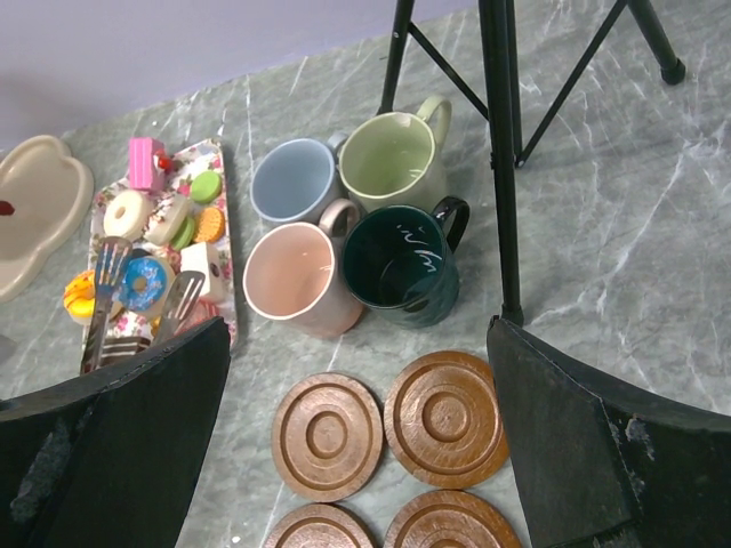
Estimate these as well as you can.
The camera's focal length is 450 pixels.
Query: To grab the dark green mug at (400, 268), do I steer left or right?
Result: In the photo, the dark green mug at (400, 268) is found to the right of the gripper.
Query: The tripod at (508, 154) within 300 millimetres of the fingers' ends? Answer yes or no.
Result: yes
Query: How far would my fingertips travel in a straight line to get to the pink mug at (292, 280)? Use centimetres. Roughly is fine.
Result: The distance from the fingertips to the pink mug at (292, 280) is 29 centimetres.
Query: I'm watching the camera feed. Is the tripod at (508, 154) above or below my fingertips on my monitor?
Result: The tripod at (508, 154) appears above the fingertips in the frame.
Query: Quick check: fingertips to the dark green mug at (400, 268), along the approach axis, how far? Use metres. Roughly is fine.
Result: The fingertips would draw level with the dark green mug at (400, 268) after a forward move of 0.19 metres.
